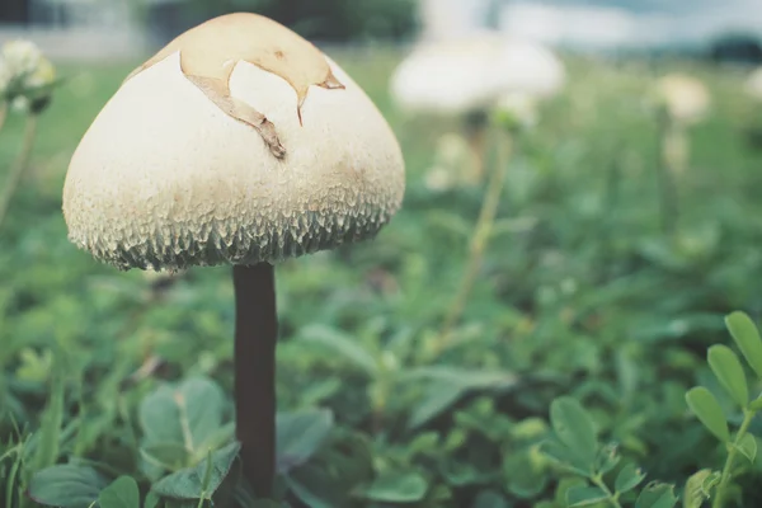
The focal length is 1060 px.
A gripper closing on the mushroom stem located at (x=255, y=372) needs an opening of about 1.2 centimetres.
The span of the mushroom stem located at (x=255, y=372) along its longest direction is 7.4 centimetres.
